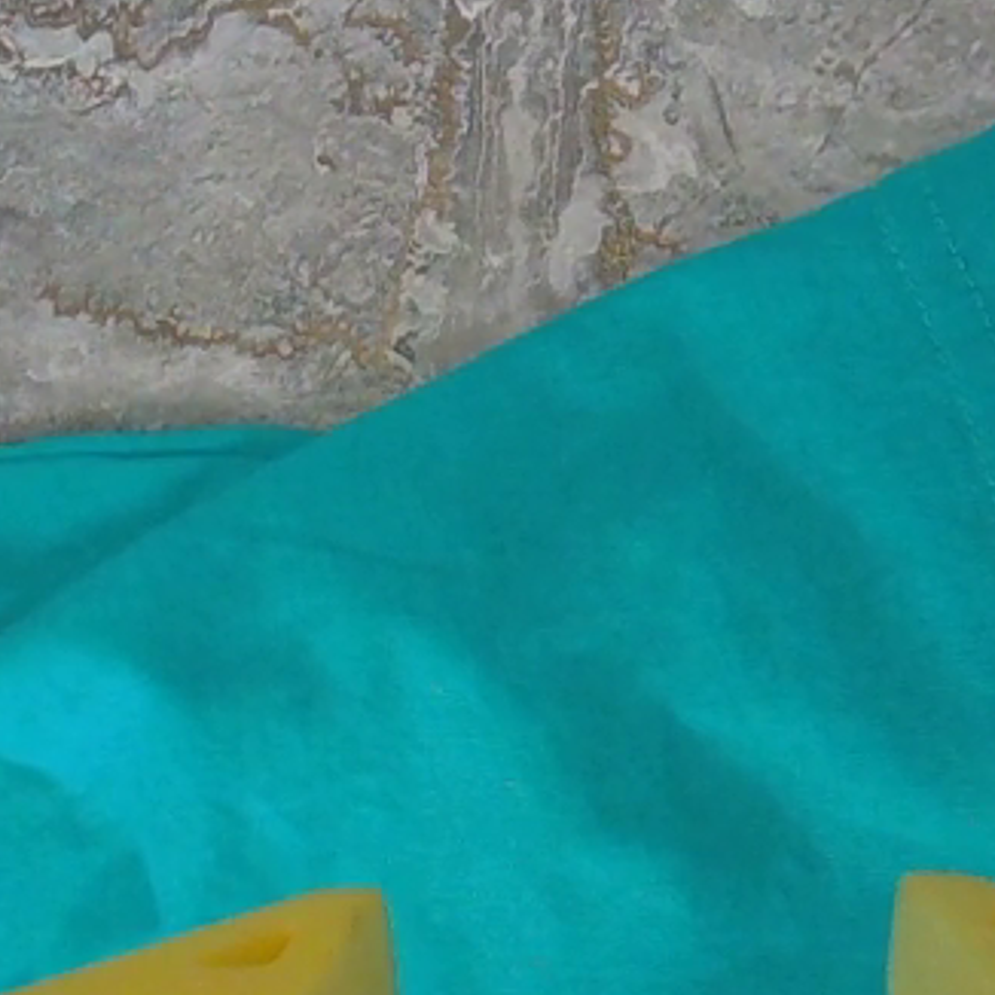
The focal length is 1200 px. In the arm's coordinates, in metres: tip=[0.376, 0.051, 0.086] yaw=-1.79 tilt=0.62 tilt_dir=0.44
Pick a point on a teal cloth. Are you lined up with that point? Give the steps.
Teal cloth: at (758, 593)
Where the gripper would land if lowered vertically: (841, 775)
Error right in the picture ≈ -0.010 m
Error up in the picture ≈ 0.023 m
Picture right, in the arm's axes = (cos(yaw), sin(yaw)) = (cos(-1.79), sin(-1.79)) = (-0.217, -0.976)
Picture up, in the arm's axes = (-sin(yaw), cos(yaw)) = (0.976, -0.217)
Move = error right · picture right + error up · picture up = -0.010 · (-0.217, -0.976) + 0.023 · (0.976, -0.217) = (0.025, 0.005) m
New position = tip + move = (0.376, 0.051) + (0.025, 0.005) = (0.401, 0.056) m
Distance to move = √(0.025² + 0.005²) = 0.025 m
Lined up (within 0.02 m)? 0.025 ≥ 0.02, so no
